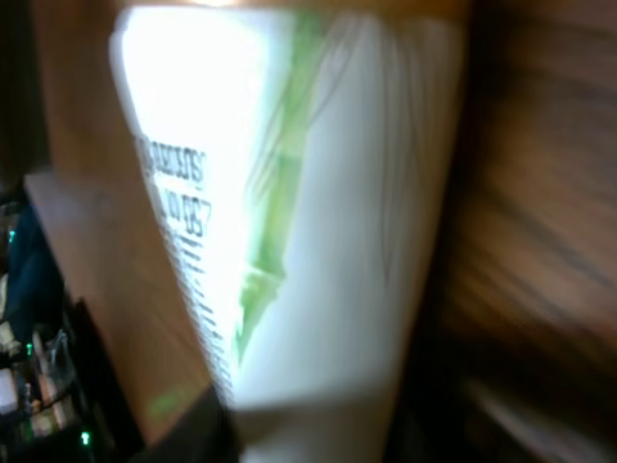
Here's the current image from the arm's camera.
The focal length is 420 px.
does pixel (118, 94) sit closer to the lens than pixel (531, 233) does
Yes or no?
No.
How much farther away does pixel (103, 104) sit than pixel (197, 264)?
158 millimetres.
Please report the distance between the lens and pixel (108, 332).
357 millimetres.
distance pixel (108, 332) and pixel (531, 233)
367 millimetres.
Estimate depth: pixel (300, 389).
67 millimetres.
